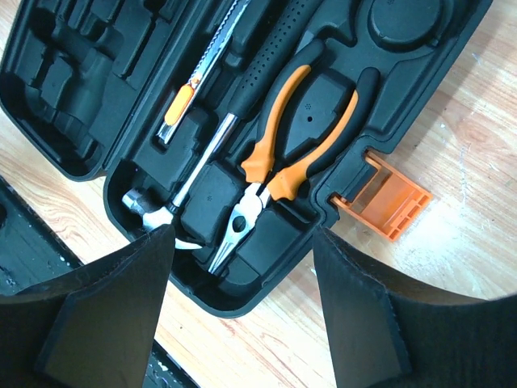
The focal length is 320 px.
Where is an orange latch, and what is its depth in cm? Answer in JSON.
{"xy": [388, 209], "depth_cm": 18.8}
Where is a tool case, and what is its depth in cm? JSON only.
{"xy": [94, 70], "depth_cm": 23.9}
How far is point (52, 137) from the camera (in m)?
0.262
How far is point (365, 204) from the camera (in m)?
0.194
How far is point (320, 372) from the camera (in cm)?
21.4
